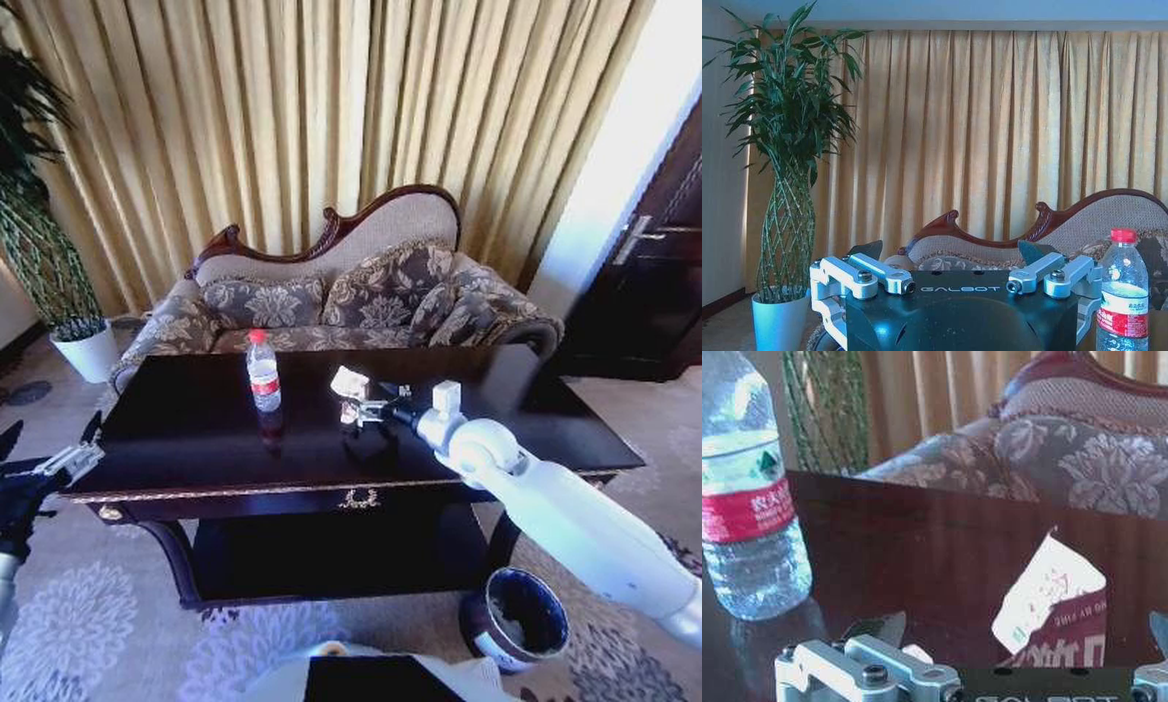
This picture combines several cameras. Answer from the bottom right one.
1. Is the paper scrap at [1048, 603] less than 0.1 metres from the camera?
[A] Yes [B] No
[B]
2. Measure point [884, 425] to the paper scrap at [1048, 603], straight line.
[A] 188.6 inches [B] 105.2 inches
[B]
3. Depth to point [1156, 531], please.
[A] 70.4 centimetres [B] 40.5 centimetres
[B]
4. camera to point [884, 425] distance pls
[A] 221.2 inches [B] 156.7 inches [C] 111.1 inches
[C]
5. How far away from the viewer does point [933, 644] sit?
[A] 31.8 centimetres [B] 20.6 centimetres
[A]
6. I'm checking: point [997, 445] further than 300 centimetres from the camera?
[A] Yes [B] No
[B]
